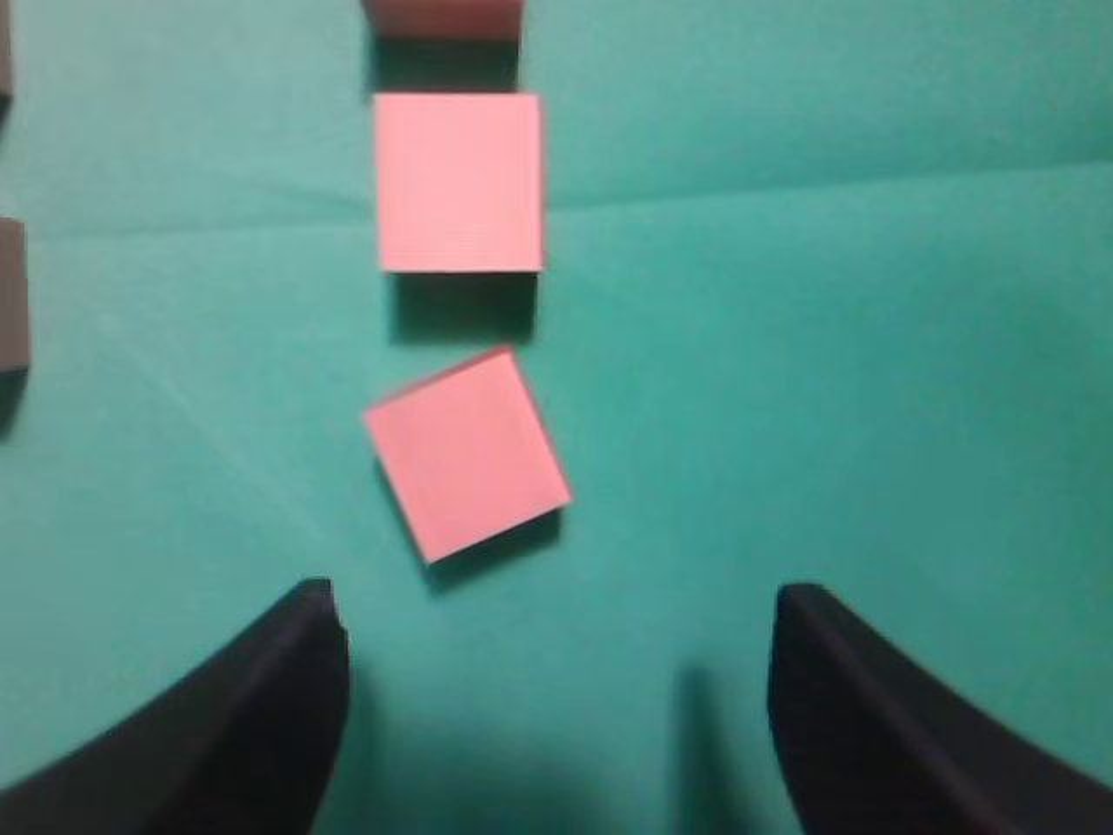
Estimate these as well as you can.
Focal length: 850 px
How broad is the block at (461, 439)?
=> 2.9 centimetres
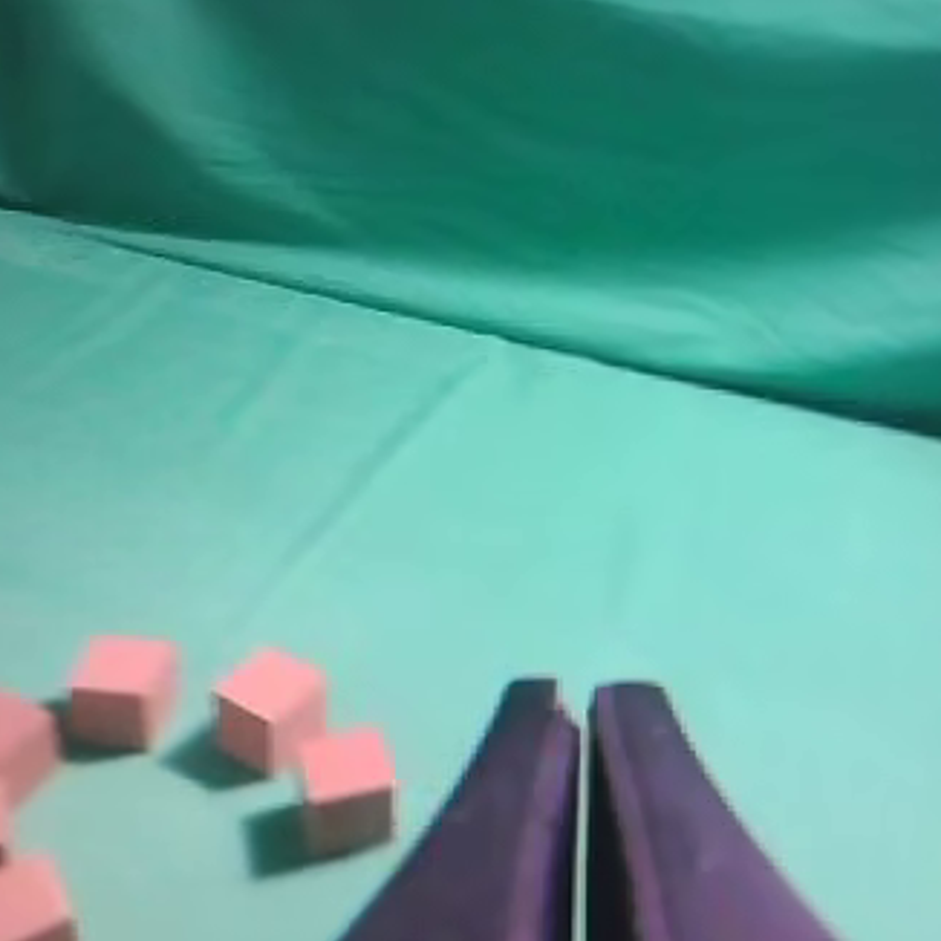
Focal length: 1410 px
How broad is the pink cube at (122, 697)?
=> 3.7 centimetres
